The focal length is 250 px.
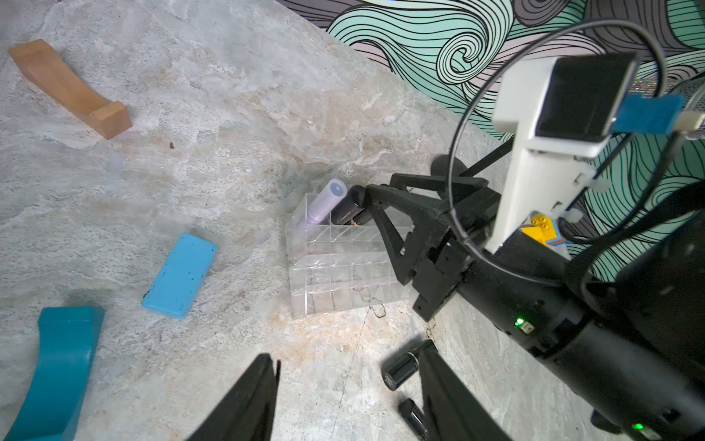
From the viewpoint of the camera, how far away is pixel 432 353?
88mm

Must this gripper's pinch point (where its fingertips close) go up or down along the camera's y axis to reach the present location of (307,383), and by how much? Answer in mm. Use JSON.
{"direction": "down", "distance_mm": 90}

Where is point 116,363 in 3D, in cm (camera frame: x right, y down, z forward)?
(-16.6, 9.3, 17.7)

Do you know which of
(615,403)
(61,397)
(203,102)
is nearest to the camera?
(615,403)

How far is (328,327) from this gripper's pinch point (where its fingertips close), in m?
0.18

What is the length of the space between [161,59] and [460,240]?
35.0cm

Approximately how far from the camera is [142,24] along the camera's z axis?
276 millimetres

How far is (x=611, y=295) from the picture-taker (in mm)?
126

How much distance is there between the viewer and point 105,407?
16.7 centimetres

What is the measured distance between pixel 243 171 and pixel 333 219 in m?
0.12

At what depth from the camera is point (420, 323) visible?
0.32 m

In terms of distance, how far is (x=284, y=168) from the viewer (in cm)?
30.2

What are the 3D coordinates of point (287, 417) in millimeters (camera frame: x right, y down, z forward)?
(-53, 158, 216)

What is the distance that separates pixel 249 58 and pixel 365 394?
0.41 metres

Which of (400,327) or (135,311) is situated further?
(400,327)

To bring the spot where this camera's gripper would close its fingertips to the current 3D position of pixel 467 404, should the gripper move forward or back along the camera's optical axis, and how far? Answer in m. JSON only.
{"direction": "back", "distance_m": 0.030}

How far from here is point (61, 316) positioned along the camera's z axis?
15.5 cm

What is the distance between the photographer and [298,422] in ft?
0.72

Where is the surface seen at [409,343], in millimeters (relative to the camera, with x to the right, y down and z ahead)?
(76, 136, 305)

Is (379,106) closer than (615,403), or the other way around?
(615,403)

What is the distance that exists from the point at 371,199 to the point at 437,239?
0.238 feet

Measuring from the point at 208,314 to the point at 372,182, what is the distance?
0.844 feet

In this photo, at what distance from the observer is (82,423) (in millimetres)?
160

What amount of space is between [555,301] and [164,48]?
419 mm

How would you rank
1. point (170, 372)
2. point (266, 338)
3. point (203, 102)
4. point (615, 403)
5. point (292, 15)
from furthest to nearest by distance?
1. point (292, 15)
2. point (203, 102)
3. point (266, 338)
4. point (170, 372)
5. point (615, 403)

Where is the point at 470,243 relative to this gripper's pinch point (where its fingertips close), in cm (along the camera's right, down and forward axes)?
(7.0, -4.0, 4.6)

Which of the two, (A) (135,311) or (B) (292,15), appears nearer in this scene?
(A) (135,311)
